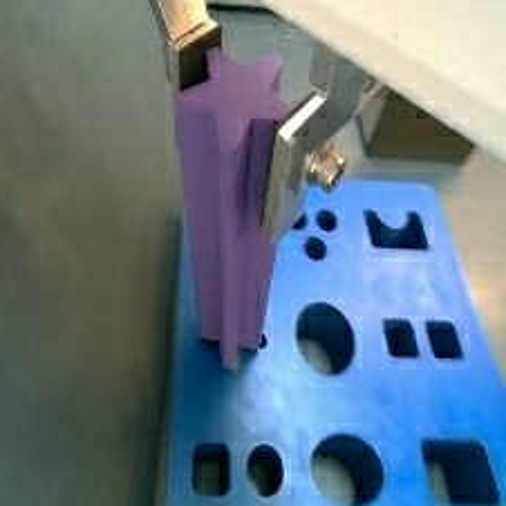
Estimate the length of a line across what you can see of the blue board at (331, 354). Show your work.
Physical size: about 22.7 cm
Edge pixels: (175, 354), (491, 354)
Size in the image = 491 - 175 = 316 px
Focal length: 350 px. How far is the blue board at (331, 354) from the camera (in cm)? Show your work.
Distance from the camera = focal length * physical size / size in the image = 350 * 22.7 / 316 = 25.1 cm
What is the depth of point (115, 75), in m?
0.323
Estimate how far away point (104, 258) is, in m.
0.261
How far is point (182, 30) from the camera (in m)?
0.126
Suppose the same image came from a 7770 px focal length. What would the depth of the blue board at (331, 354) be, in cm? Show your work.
Distance from the camera = focal length * physical size / size in the image = 7770 * 22.7 / 316 = 558.2 cm
